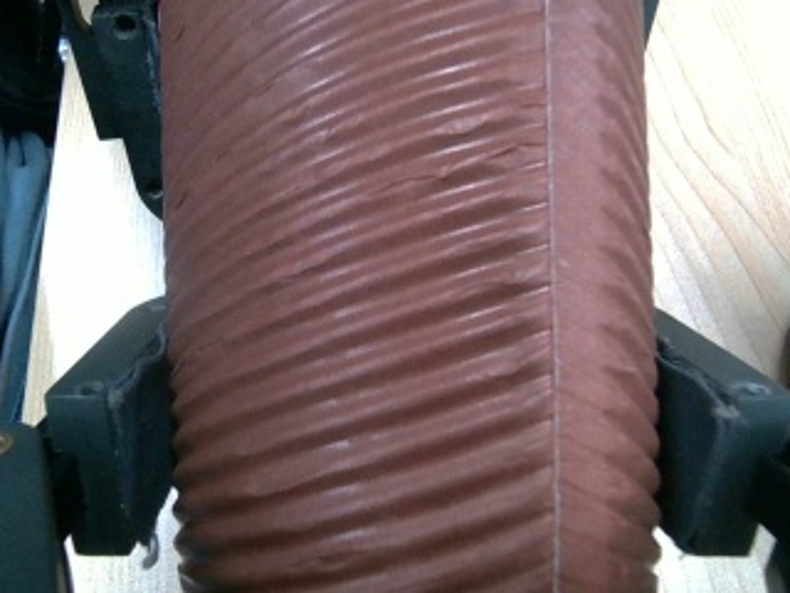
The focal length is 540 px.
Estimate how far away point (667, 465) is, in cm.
7.2
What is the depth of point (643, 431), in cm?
6.4
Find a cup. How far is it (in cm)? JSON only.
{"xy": [378, 297], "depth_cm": 5.6}
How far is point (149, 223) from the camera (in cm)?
20.4
